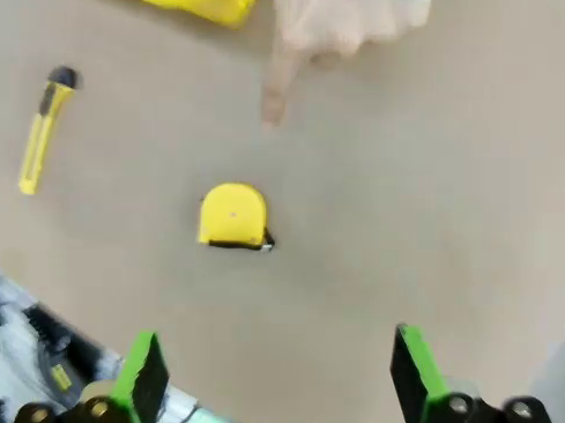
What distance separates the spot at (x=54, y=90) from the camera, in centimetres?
Around 38.6 cm.

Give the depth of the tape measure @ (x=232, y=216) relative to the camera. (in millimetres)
Estimated at 370 mm.

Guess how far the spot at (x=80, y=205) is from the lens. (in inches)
Somewhere near 16.1 in.

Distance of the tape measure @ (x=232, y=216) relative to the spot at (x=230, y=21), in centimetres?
roughly 17.7 cm

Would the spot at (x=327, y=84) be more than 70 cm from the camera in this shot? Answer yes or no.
No.

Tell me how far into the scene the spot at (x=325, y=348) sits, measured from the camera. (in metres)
0.401 m from the camera.

